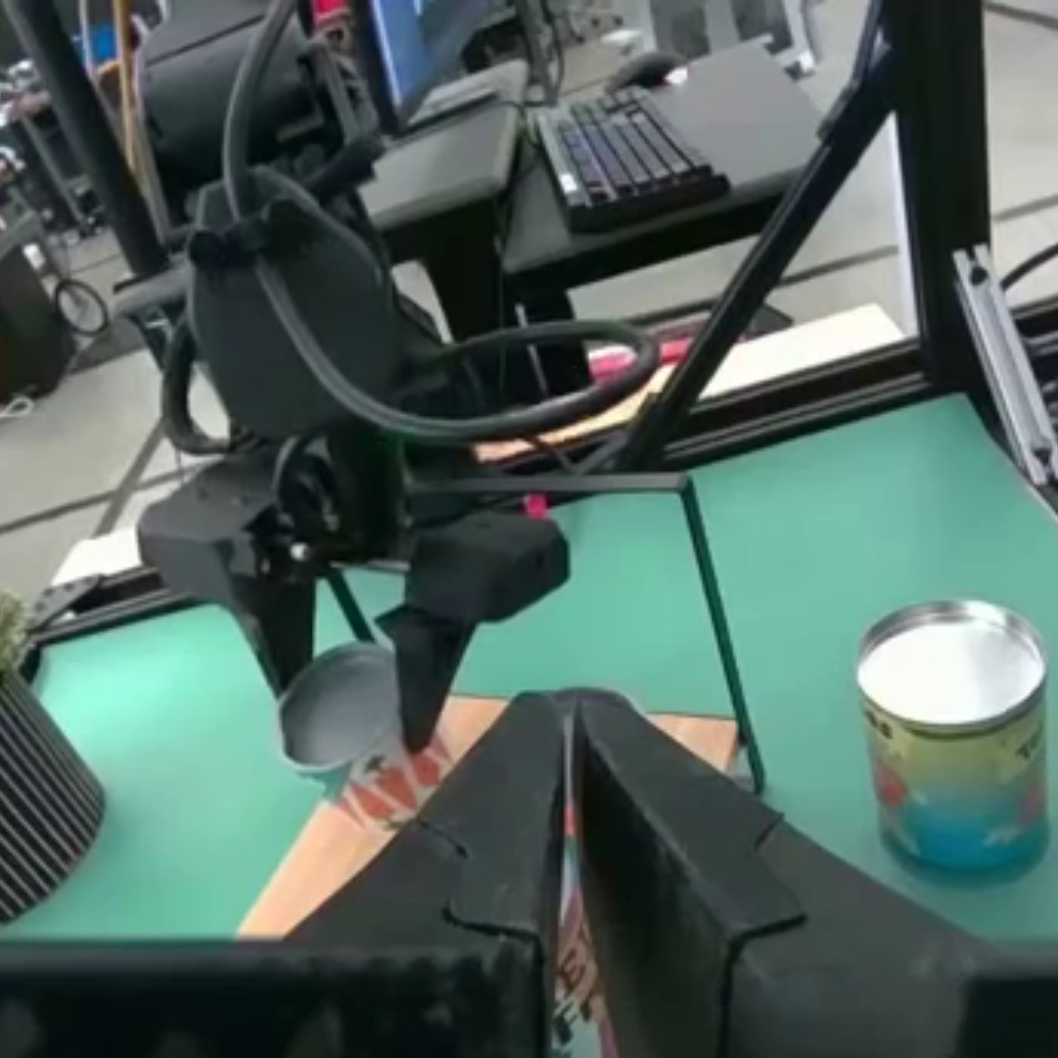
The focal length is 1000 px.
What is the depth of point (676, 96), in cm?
122.1
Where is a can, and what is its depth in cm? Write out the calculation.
Location: (952, 654)
Endpoints: (949, 602), (954, 868)
Size in pixels = √((954 - 949)² + (868 - 602)²) = 266 px
Physical size ≈ 10.7 cm
Distance from the camera = focal length · physical size / size in pixels = 1000 · 10.7 / 266 = 40.2 cm
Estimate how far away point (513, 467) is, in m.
0.754
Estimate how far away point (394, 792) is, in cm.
41.8
